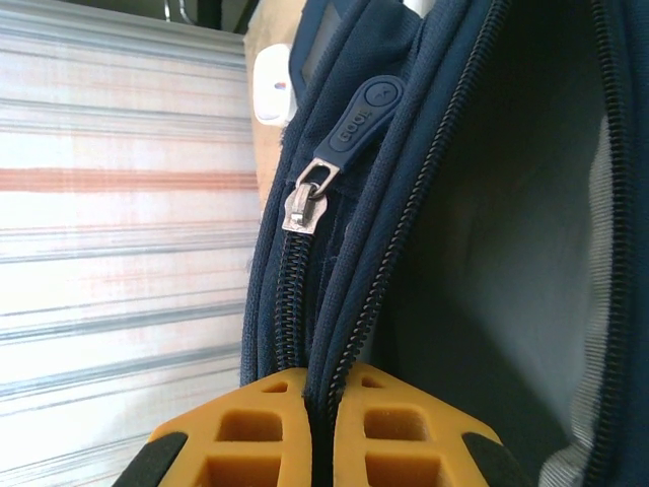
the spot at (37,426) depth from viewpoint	56.4 centimetres.
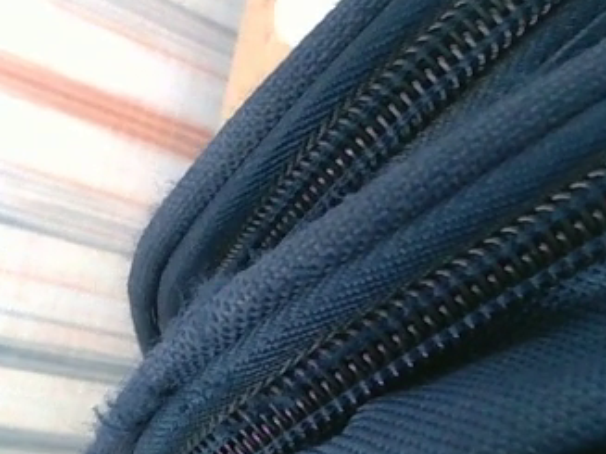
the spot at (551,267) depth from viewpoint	5.9 centimetres.
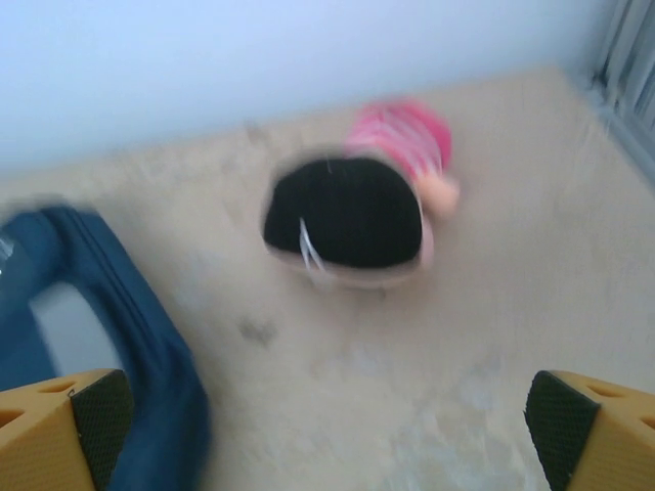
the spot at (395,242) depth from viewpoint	22.8 centimetres.
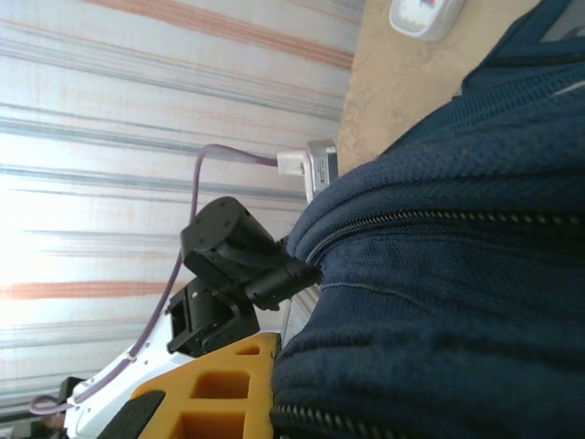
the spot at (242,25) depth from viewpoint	64.4 centimetres.
